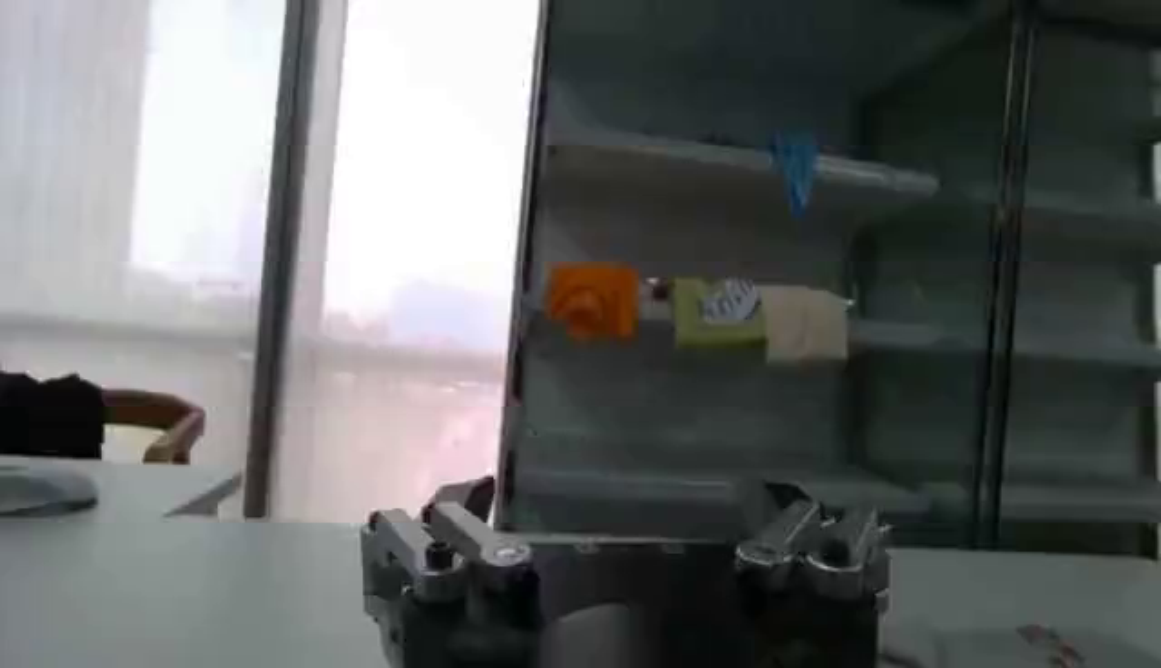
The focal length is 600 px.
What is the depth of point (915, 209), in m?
1.448
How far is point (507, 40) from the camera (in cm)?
175.0
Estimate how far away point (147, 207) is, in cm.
168.7
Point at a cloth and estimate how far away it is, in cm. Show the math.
Location: (804, 311)
Edges: (803, 287), (803, 362)
Size in the image = 362 − 287 = 75 px
Physical size ≈ 15.8 cm
Depth = focal length × physical size ÷ size in the image = 600 × 15.8 ÷ 75 = 126.4 cm
